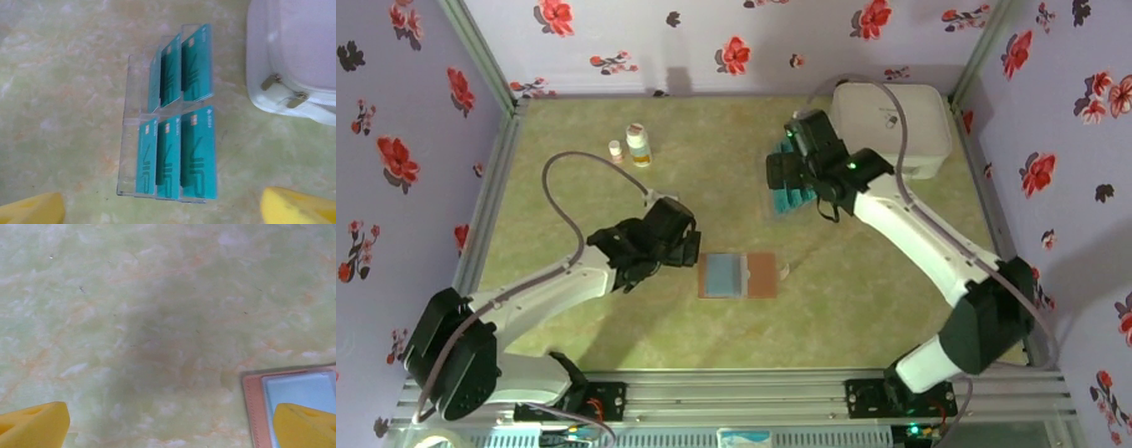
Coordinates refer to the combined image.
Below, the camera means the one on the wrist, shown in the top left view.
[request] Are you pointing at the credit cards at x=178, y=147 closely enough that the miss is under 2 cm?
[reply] no
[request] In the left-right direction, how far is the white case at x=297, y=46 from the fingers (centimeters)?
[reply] It comes to 16.0 cm right.
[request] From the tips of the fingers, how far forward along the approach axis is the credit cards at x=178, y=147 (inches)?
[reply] 4.6 in or so.
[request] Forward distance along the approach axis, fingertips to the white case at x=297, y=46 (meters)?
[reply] 0.193 m from the fingertips.
